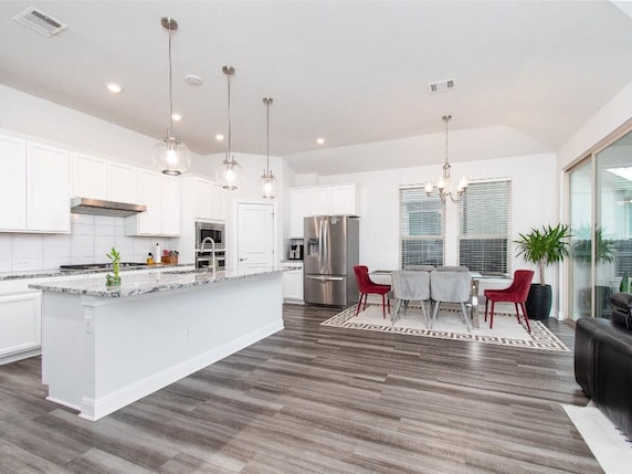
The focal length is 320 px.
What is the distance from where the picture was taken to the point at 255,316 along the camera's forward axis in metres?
4.04

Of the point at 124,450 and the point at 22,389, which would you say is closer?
the point at 124,450

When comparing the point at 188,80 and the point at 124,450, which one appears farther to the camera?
the point at 188,80

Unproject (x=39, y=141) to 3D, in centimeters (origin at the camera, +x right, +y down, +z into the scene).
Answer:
(-317, -109, 363)

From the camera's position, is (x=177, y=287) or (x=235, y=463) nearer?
(x=235, y=463)

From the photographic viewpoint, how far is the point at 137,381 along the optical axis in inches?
101

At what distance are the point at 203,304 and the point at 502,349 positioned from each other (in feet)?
11.1

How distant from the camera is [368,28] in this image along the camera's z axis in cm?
262

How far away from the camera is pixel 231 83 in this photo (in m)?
3.57

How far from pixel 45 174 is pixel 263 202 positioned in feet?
11.2

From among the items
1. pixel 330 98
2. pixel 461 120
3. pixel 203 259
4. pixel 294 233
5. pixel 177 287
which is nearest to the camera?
pixel 177 287

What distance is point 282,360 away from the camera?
334cm

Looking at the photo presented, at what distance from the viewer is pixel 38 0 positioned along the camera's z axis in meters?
2.33

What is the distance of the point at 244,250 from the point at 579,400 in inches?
207

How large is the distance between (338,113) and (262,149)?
86.7 inches

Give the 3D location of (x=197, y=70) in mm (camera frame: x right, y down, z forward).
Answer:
(-1219, -1709, 3266)

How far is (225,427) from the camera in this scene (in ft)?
7.03

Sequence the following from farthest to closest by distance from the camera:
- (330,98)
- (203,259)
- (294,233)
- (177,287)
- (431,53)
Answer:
1. (294,233)
2. (203,259)
3. (330,98)
4. (431,53)
5. (177,287)

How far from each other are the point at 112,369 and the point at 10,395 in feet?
3.44

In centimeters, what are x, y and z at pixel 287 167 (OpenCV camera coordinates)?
(-61, -151, 691)

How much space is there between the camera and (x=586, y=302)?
4.47 m

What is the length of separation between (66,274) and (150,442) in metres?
2.61

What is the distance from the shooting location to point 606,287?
388 cm
